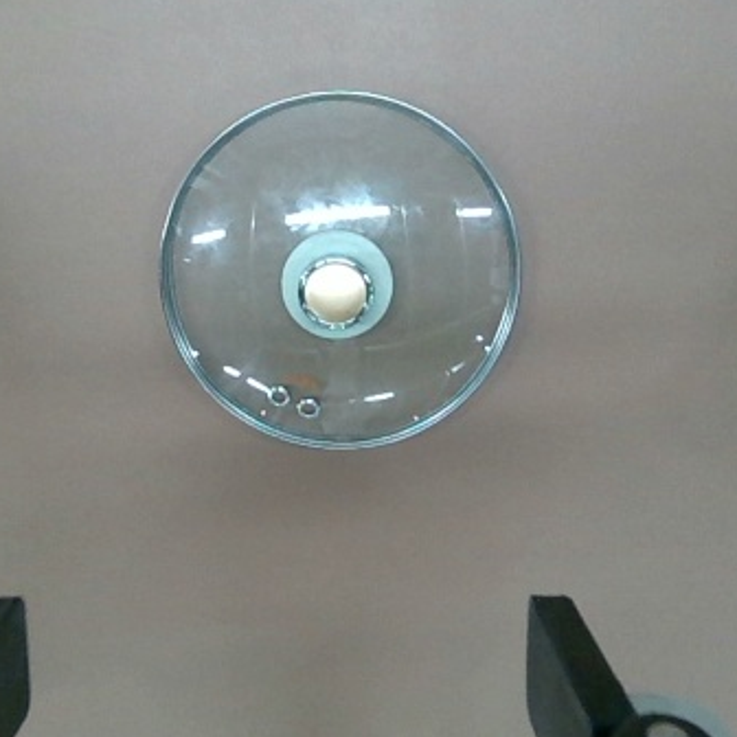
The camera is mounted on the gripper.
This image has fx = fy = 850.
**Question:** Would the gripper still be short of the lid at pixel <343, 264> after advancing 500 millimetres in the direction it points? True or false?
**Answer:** False

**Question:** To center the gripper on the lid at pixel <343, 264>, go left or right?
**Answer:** Right

